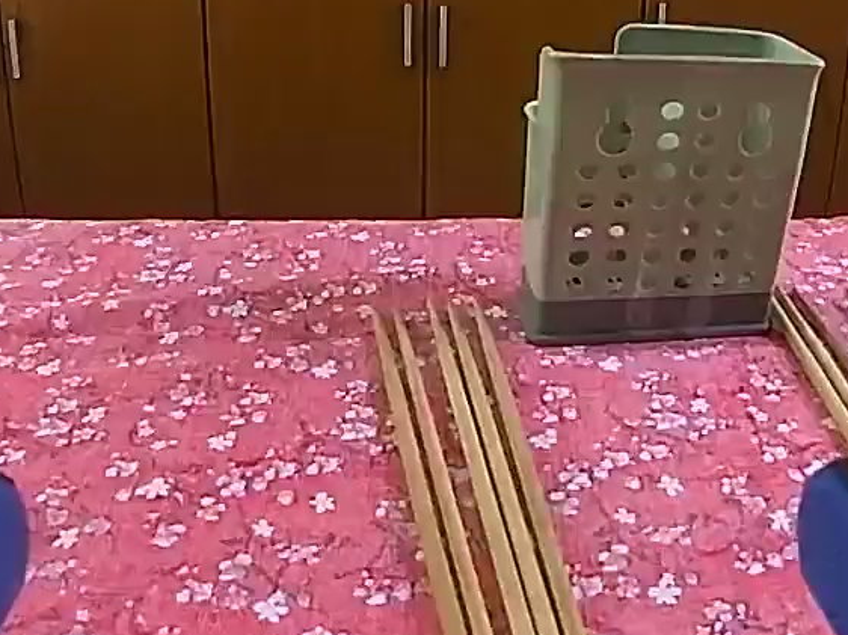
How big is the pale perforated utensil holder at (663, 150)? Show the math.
True span ≈ 15.2 cm
Opposite edges: (667, 337), (675, 26)
Span in the image = sqrt((675 - 667)^2 + (337 - 26)^2) = 311 px
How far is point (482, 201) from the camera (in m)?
1.654
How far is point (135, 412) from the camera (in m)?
0.371
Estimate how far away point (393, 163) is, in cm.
161.9
